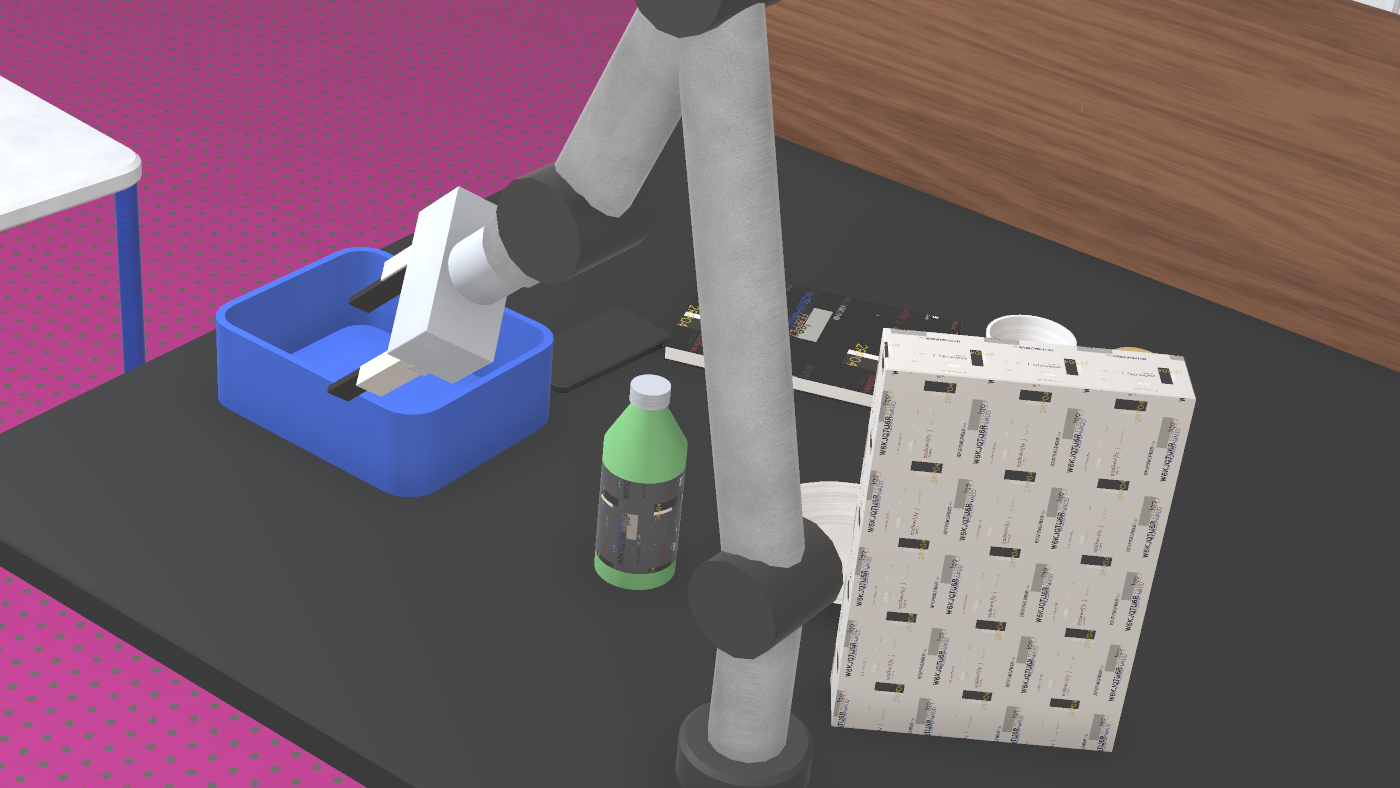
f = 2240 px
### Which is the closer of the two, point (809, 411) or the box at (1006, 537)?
the box at (1006, 537)

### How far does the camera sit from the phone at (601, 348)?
approximately 2.00 m

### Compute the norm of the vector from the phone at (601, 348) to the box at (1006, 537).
approximately 0.59 m

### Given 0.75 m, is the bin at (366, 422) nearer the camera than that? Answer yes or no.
no

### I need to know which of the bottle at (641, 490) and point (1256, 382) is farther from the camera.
point (1256, 382)

